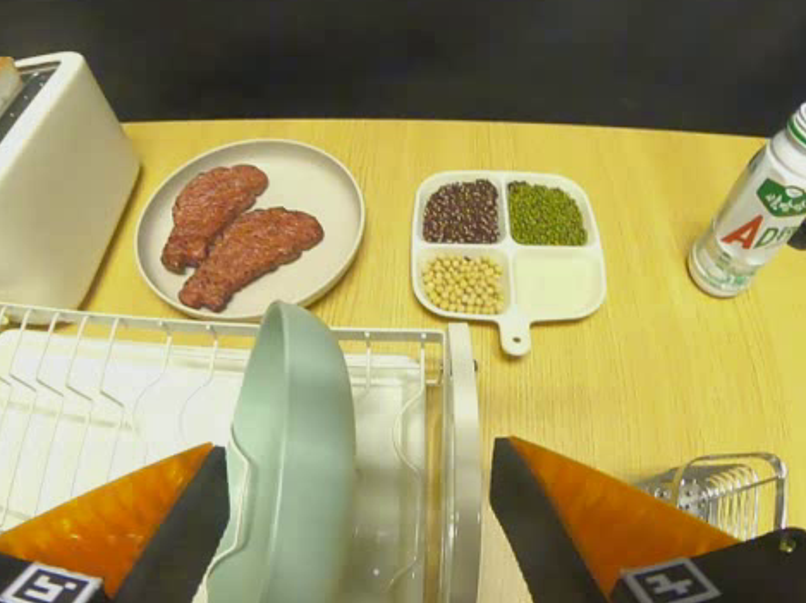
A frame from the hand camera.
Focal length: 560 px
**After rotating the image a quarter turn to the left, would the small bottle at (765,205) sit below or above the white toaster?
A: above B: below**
A: above

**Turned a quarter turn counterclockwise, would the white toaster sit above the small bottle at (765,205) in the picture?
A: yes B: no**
B: no

